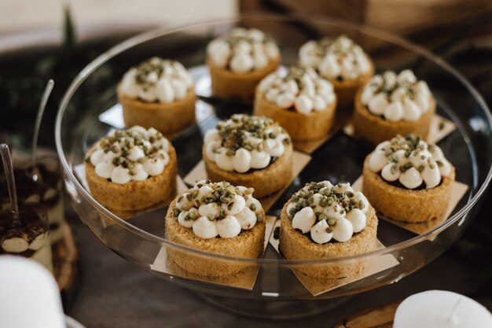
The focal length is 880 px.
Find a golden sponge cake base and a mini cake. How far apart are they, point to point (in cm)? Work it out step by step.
Golden sponge cake base: pixel (213, 245), depth ≈ 59.7 cm
Mini cake: pixel (215, 227), depth ≈ 60.1 cm
Offset across the image ≈ 1.2 cm
Depth offset = 60.1 - 59.7 = 0.4 cm
Distance = √(offset across the image² + depth offset²) = √(1.2² + 0.4²) = 1.3 cm
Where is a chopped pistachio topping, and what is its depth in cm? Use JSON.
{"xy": [213, 197], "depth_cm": 61.1}
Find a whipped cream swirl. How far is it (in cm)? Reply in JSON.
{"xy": [218, 209], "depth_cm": 60.5}
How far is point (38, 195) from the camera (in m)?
0.67
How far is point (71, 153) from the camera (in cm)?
72.3
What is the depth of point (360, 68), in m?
0.78
